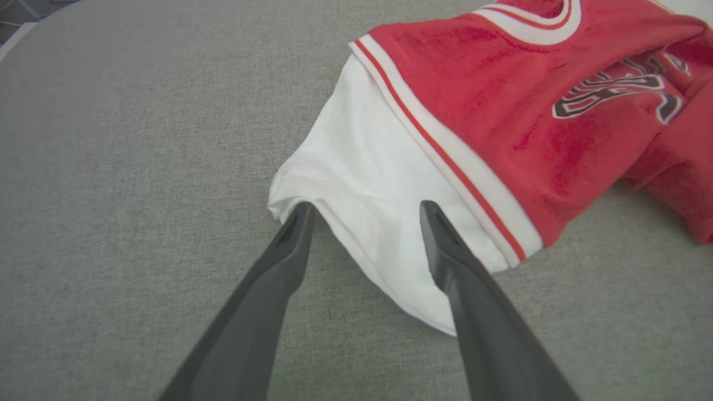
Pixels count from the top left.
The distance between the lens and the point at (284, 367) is 0.117 metres.
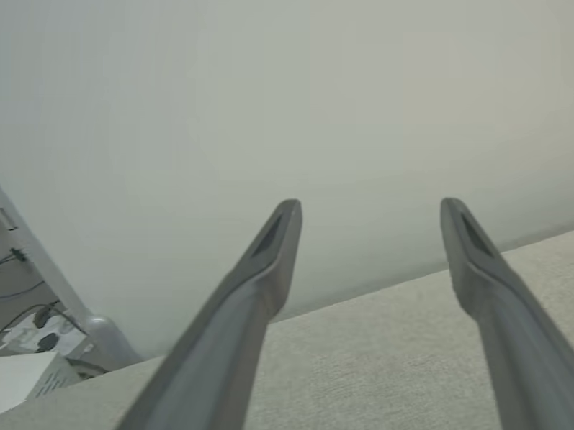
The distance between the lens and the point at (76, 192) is 0.495 metres.
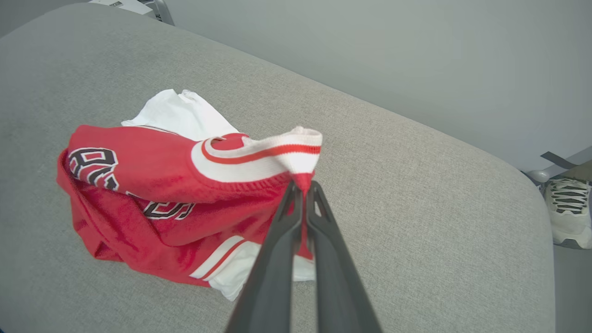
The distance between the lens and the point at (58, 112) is 0.326 metres.
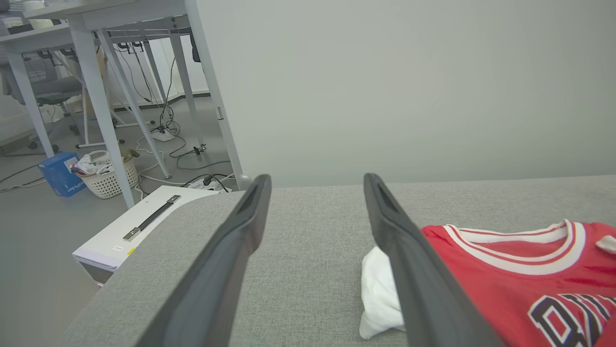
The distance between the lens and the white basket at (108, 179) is 1.088 metres.
